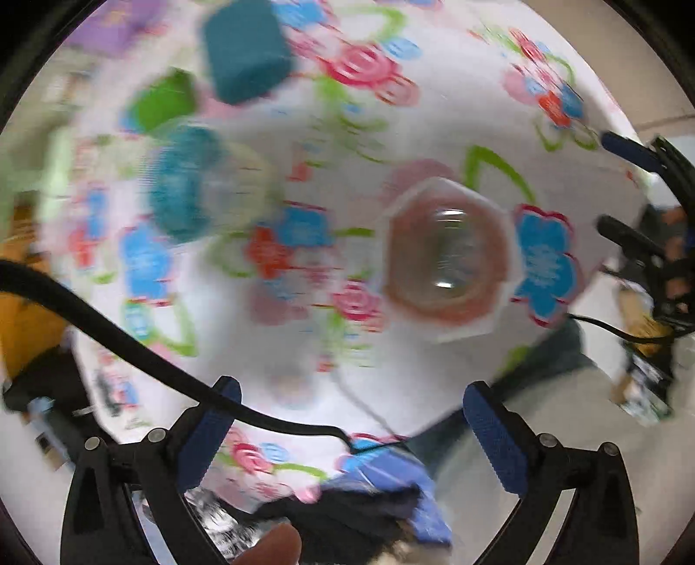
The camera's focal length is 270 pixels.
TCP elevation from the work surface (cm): 5.5
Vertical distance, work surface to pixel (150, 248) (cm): 0.0
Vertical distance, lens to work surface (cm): 17.1
